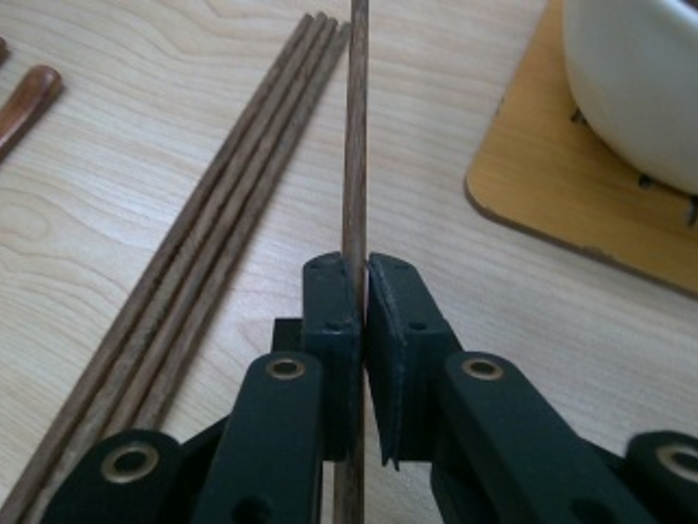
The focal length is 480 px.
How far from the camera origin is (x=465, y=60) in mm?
189

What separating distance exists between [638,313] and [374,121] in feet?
0.349

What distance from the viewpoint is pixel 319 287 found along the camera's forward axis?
0.298 ft

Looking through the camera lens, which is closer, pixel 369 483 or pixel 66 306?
pixel 369 483

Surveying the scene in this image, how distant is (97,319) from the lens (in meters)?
0.147

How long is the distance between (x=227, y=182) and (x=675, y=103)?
0.417 ft

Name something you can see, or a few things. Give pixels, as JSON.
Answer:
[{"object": "stick", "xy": [354, 140]}]

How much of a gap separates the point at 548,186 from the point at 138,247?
0.139m

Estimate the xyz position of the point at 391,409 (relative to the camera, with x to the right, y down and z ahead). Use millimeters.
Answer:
(7, 24, 79)

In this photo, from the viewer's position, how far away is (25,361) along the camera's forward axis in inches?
5.56

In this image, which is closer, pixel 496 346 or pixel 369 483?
pixel 369 483

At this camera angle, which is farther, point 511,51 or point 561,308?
point 511,51

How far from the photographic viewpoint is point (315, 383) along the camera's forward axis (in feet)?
0.221

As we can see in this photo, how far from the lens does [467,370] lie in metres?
0.072

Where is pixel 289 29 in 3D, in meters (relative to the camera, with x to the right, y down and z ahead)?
(-0.026, -0.098, 0.198)

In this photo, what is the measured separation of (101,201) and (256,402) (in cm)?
13.5

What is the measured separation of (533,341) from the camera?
0.469ft

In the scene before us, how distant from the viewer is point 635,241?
0.152 metres
